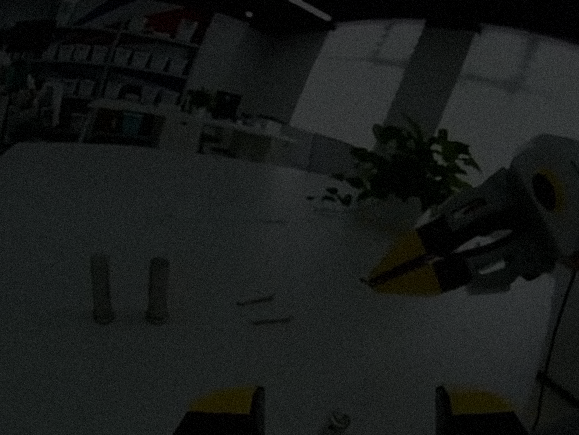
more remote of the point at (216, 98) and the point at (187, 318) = point at (216, 98)
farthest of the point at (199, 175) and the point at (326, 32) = point at (326, 32)
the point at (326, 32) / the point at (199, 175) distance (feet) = 14
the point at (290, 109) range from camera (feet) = 15
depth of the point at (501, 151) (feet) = 7
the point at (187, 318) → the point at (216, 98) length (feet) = 11
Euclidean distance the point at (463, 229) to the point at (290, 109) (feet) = 15
